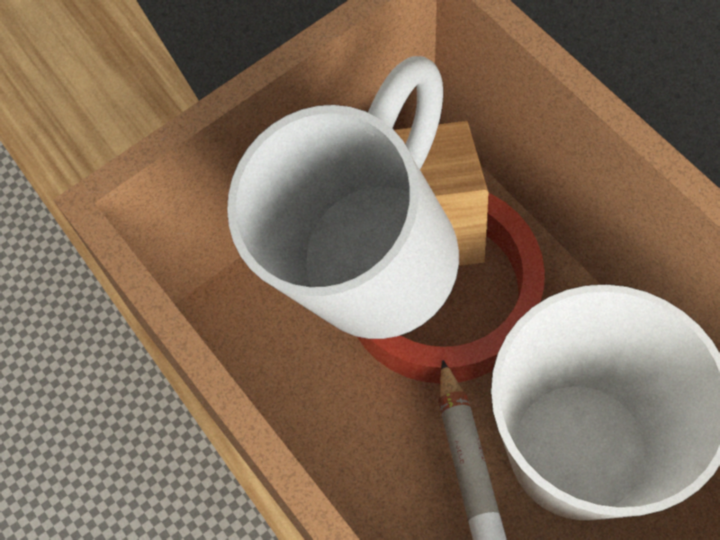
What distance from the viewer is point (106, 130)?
551 millimetres

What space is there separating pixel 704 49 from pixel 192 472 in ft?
2.827

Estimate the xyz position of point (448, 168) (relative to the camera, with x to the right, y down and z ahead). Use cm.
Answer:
(3.9, -4.4, 43.9)

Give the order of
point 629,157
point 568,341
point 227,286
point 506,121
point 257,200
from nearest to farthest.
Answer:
point 257,200, point 629,157, point 568,341, point 506,121, point 227,286

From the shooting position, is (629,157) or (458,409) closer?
(629,157)

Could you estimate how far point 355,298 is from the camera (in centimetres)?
34.1

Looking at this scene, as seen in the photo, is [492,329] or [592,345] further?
[492,329]

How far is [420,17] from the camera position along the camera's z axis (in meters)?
0.455

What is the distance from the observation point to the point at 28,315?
4.340 ft

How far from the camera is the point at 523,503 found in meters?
0.455

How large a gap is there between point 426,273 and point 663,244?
0.116 m

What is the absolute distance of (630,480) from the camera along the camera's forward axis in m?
0.453

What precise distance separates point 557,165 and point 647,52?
0.140 metres

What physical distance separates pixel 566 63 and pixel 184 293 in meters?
0.217

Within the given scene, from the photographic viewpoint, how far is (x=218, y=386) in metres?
0.362

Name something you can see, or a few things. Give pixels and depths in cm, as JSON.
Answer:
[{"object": "cup", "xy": [608, 403], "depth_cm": 46.8}]

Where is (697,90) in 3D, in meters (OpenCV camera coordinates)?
(0.182, -0.097, 0.543)

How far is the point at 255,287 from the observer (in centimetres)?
50.5
